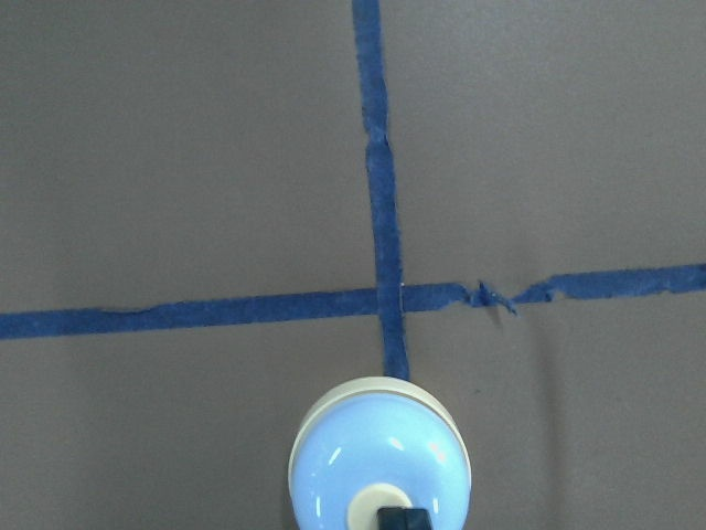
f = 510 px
Compute the depth of pixel (471, 66) in camera coordinates.
Answer: Looks like 18.7 centimetres.
Determine whether the small light-blue bell located at (382, 464) or pixel (534, 330) is closer to the camera.
Answer: Pretty sure it's the small light-blue bell located at (382, 464).
How far is pixel (161, 198) to the small light-blue bell located at (382, 464)?
Answer: Around 12.3 centimetres.
Which lies at a shorter distance from the camera: pixel (417, 509) or pixel (157, 209)?
Answer: Pixel (417, 509) is nearer the lens.
At what distance from the camera does pixel (161, 198) appear?
Answer: It's about 19.1 centimetres away.
How much distance separates the camera from pixel (64, 466)?
Answer: Its depth is about 19.3 centimetres.
What's the z-distance of pixel (322, 232) from the camera?
Answer: The depth is 18.9 centimetres.
